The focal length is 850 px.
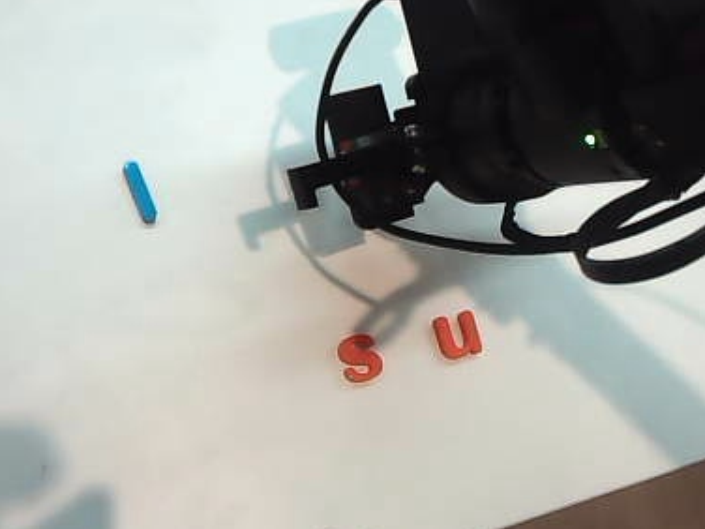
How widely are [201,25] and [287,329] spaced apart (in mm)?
172

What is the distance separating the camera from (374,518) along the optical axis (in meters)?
0.413

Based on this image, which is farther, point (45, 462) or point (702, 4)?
point (45, 462)

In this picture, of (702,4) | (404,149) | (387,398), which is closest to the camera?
(702,4)

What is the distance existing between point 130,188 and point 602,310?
0.264 m

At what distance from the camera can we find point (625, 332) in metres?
0.478

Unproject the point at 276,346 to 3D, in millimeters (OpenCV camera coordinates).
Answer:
(-37, 40, 425)

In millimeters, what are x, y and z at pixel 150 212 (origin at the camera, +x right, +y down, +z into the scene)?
(-97, -25, 423)

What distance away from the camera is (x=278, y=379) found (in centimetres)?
42.0

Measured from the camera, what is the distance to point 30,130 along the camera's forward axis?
0.425m

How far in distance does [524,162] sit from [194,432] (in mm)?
200

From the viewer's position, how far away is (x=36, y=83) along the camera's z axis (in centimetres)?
43.2

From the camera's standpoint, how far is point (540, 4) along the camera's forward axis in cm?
25.1

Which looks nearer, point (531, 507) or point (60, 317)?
point (60, 317)

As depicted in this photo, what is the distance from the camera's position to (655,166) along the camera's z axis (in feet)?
0.834

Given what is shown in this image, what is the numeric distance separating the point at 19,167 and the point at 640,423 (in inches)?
13.59

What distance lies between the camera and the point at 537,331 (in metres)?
0.463

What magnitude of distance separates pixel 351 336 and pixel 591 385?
138 millimetres

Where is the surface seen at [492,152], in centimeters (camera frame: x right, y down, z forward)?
(5.4, -4.3, 32.2)

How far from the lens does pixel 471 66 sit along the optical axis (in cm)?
33.2

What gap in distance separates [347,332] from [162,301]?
9.2cm

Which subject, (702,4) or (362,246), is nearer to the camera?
(702,4)

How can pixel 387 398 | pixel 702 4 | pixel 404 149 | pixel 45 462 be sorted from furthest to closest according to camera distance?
pixel 387 398
pixel 45 462
pixel 404 149
pixel 702 4
